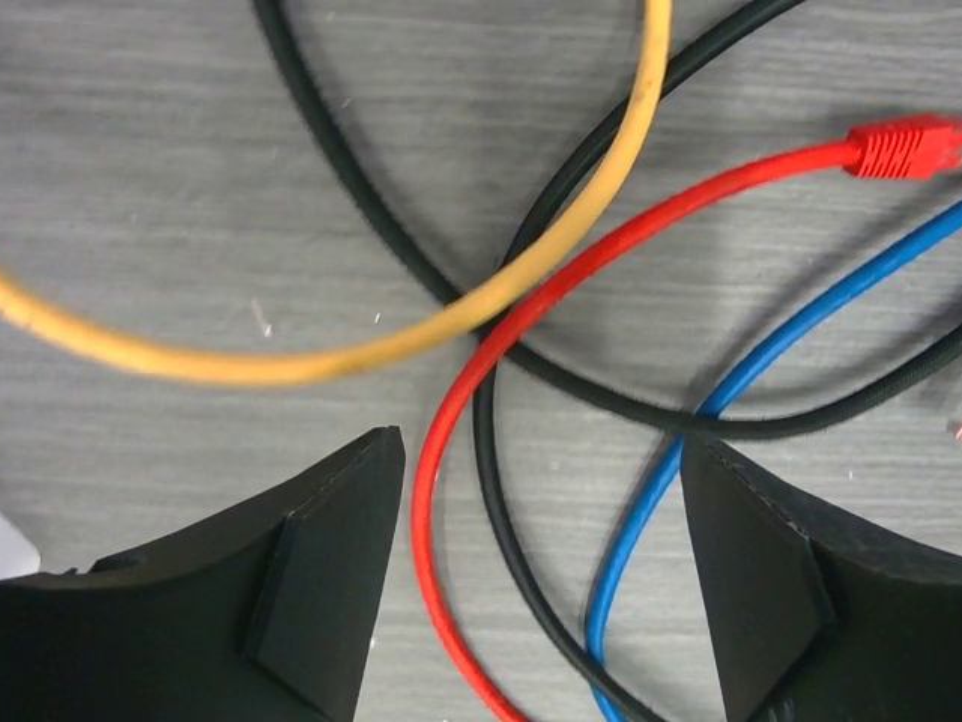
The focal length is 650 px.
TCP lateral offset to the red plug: Right by 8.8 centimeters
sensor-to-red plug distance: 15.0 centimeters
